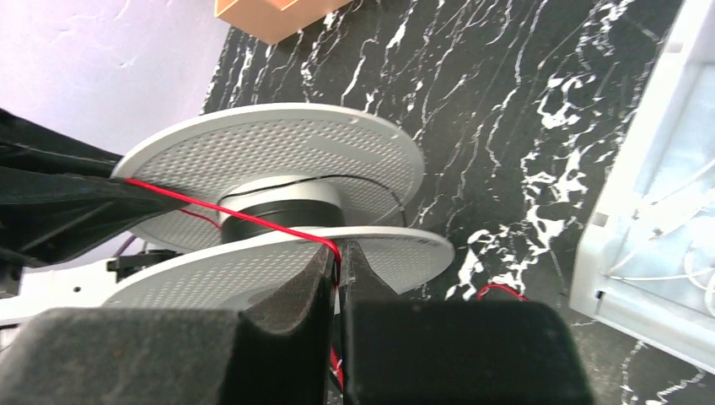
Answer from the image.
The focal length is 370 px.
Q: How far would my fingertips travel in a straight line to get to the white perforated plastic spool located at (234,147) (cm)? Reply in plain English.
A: Estimated at 7.6 cm.
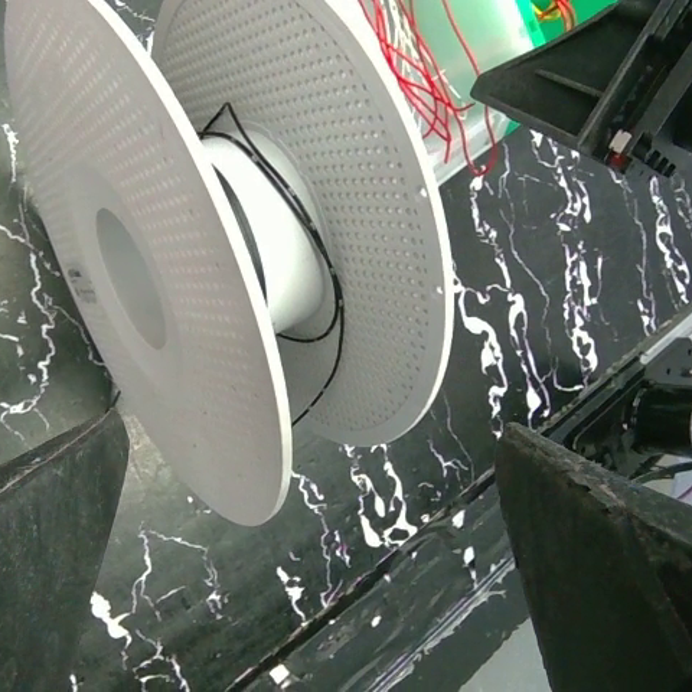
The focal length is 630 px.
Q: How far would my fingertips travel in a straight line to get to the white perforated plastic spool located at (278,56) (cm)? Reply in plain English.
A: Estimated at 12.5 cm.
